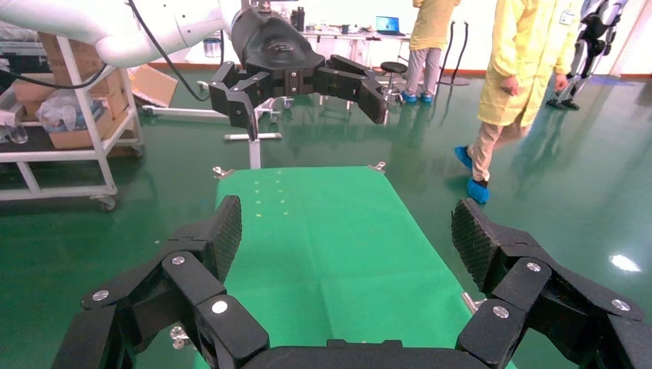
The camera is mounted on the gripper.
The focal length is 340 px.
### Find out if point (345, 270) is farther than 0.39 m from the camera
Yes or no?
yes

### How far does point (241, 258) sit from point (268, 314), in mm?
Approximately 206 mm.

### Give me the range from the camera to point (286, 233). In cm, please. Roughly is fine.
That's 102 cm.

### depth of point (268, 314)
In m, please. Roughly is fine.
0.78 m from the camera.

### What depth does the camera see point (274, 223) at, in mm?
About 1059 mm from the camera.

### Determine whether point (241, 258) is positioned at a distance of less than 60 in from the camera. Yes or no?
yes

